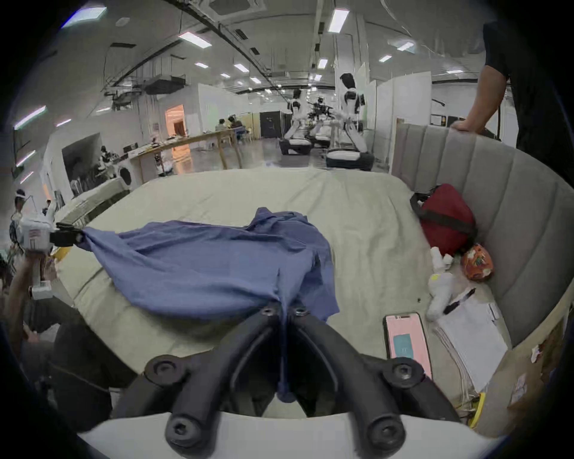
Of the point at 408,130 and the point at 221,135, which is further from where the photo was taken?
the point at 221,135

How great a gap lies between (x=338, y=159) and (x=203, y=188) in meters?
1.956

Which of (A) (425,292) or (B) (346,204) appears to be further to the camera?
(B) (346,204)

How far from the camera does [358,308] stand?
0.266 metres

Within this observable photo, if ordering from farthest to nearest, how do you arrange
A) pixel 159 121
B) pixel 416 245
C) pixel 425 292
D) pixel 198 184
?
pixel 159 121 > pixel 198 184 > pixel 416 245 > pixel 425 292

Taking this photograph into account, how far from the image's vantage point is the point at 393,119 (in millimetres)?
2218

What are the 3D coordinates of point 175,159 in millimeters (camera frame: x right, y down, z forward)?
(-4276, -2689, 5244)

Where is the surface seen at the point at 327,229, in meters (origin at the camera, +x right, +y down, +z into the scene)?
(0.113, -0.002, 0.468)

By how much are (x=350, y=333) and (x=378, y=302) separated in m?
0.086

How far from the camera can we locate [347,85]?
1707 mm

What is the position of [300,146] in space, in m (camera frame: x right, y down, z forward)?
(0.296, -1.824, 3.442)

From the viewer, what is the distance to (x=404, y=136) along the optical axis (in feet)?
2.292

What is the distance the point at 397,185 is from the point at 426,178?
186 millimetres

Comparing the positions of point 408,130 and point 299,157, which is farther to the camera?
point 299,157

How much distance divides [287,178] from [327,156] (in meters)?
1.772

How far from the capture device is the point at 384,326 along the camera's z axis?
22.9 cm

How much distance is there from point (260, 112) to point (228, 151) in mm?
3119

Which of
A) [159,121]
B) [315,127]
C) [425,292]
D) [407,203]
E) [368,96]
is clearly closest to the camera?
[425,292]

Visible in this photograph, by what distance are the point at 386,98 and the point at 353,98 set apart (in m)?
1.460

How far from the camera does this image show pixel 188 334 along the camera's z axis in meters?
0.231

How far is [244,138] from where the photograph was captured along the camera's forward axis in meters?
6.126

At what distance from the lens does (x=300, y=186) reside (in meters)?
0.752

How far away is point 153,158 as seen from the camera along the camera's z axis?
2237mm
